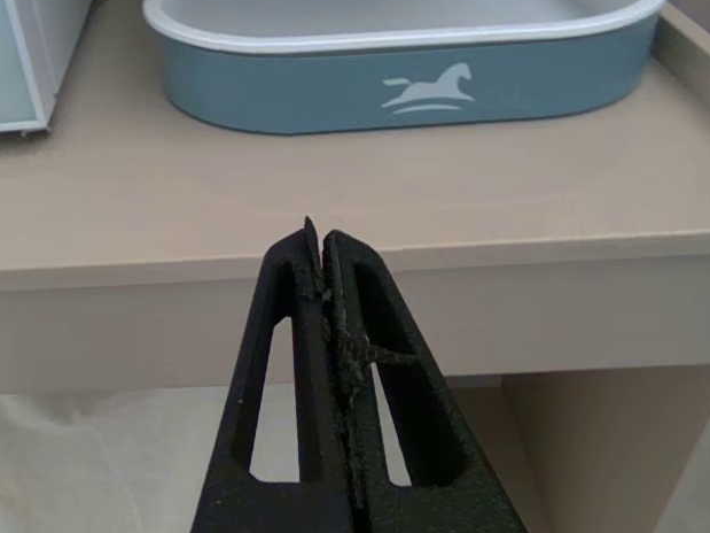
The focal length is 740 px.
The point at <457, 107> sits 46.1 cm from the camera.
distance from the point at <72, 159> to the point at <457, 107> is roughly 23.4 cm
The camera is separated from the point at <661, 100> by 49.5 cm.
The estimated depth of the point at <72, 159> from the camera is 43.9 cm.
